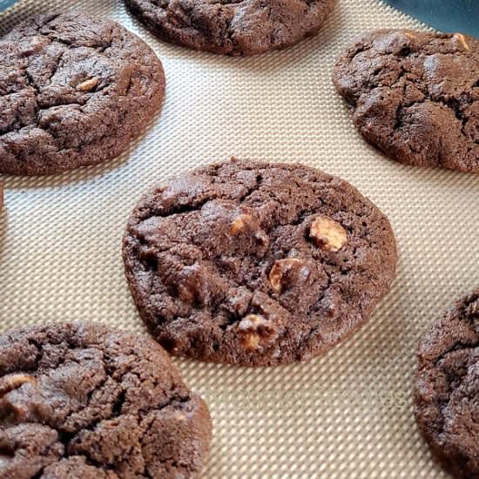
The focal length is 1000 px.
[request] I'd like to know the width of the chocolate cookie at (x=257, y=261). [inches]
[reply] 3.1 in
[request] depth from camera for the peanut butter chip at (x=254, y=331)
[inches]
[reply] 10.9 in
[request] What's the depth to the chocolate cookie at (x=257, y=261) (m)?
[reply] 0.290 m
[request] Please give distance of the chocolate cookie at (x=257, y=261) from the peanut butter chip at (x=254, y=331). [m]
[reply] 0.023 m
